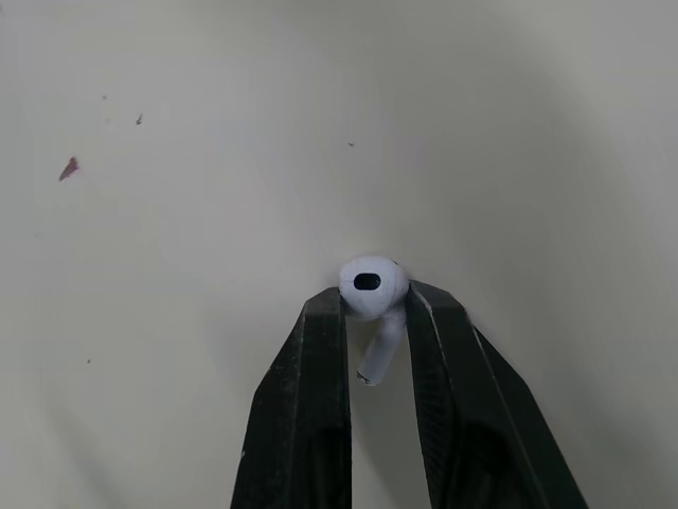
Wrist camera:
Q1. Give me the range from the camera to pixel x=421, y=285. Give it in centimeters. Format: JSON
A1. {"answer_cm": 9.5}

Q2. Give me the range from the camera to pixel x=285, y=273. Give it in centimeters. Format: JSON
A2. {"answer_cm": 10.8}

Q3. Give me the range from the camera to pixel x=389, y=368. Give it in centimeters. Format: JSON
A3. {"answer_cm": 9.9}

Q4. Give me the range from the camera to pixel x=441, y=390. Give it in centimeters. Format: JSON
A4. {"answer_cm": 6.8}

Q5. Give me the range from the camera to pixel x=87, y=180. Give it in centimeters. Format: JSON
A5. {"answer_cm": 12.0}

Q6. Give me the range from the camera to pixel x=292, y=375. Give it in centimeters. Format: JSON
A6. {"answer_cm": 6.9}

